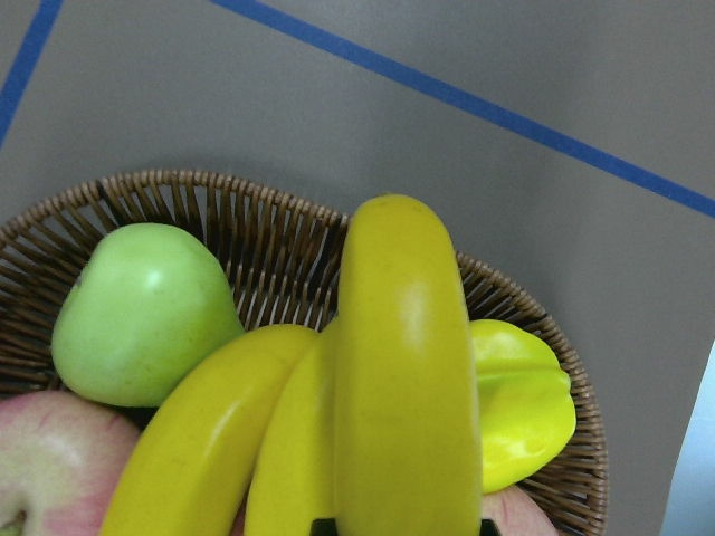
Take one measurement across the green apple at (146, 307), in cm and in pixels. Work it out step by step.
True span ~ 7.4 cm
Endpoints: (62, 380), (210, 252)
Span in the image = sqrt((210 - 62)**2 + (380 - 252)**2) = 196 px
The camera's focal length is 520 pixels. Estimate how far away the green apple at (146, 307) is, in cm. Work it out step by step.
Distance = focal length * true span / span in the image = 520 * 7.4 / 196 = 19.6 cm
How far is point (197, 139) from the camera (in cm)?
26.7
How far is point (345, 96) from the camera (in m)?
0.28
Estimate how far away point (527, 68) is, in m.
0.29
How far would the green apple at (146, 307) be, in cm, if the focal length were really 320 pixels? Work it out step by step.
Distance = focal length * true span / span in the image = 320 * 7.4 / 196 = 12.1 cm
